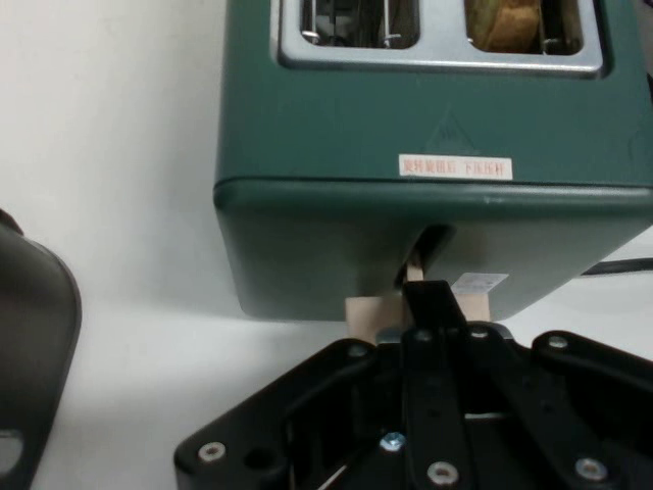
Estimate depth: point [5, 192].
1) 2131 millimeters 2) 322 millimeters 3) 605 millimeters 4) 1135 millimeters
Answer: 2
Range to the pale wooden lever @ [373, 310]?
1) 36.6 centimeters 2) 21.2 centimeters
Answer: 2
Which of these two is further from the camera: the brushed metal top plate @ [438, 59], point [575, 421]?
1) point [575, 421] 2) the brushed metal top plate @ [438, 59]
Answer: 2
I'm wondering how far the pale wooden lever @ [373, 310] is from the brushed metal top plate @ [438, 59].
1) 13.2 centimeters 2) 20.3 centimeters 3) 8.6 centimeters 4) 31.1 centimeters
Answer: 3
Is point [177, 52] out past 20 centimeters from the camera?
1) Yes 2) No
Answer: 1
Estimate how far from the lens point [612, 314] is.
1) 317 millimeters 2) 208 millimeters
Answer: 1
